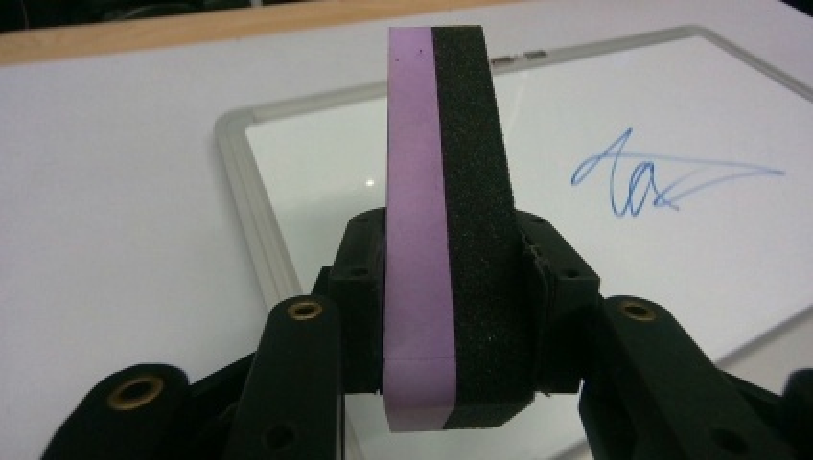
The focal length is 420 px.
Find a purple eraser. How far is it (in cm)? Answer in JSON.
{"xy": [418, 311], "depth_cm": 8.3}
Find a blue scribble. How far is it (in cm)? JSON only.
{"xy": [710, 173], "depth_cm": 27.0}
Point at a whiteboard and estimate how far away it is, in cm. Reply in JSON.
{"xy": [658, 133], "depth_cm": 29.2}
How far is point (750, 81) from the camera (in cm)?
34.9
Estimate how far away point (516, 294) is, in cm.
8.5
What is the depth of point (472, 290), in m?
0.085
